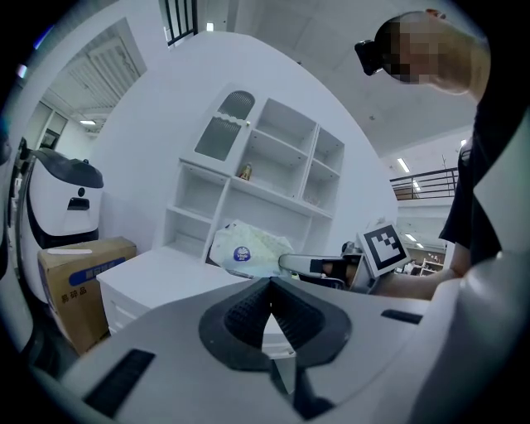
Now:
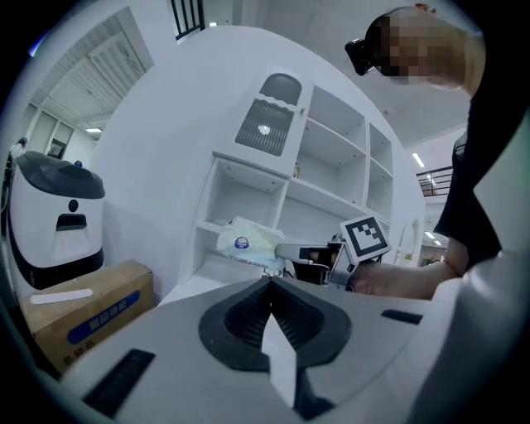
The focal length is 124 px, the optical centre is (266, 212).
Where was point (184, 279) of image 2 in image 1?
[156, 246]
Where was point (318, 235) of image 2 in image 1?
[269, 224]
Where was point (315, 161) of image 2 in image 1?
[269, 162]
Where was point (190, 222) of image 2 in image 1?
[162, 206]
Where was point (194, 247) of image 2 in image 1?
[164, 223]
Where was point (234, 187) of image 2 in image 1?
[200, 183]
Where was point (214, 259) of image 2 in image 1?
[183, 239]
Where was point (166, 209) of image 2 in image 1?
[150, 199]
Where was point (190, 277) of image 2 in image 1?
[161, 246]
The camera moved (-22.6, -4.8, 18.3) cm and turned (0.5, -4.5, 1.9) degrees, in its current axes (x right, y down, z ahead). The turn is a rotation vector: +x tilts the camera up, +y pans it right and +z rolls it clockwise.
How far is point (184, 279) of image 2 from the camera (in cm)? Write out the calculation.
In image 1: (156, 246)
Lens distortion: too large to triangulate
Depth: about 38.4 cm
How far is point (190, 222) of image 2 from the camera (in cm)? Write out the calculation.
In image 1: (162, 206)
Lens distortion: too large to triangulate
Depth: about 39.0 cm
